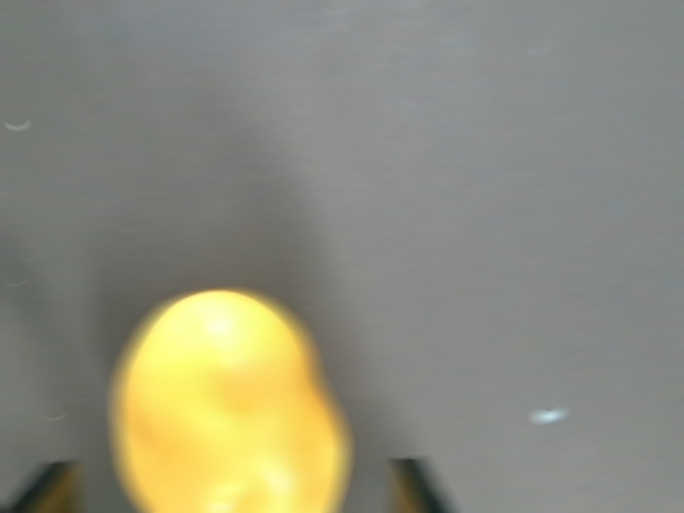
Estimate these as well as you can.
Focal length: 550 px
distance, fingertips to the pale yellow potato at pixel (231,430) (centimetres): 2.7
